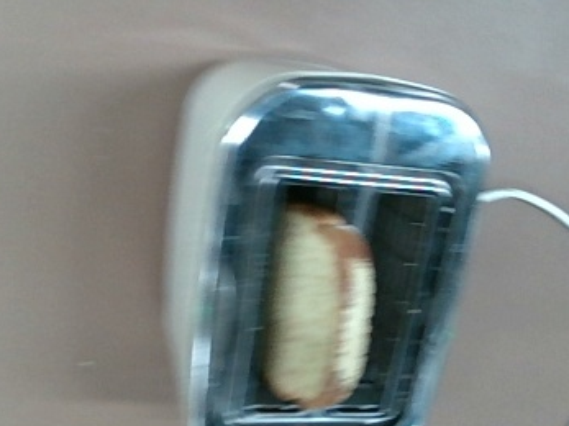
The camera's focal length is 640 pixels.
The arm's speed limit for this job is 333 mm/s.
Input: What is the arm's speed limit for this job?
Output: The arm's speed limit is 333 mm/s.
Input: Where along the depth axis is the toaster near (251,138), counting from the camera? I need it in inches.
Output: 12.6
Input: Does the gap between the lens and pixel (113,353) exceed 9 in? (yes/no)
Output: yes
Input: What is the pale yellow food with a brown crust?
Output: Bread
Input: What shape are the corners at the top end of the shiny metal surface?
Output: They are rounded.
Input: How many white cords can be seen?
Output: There is one white cord.
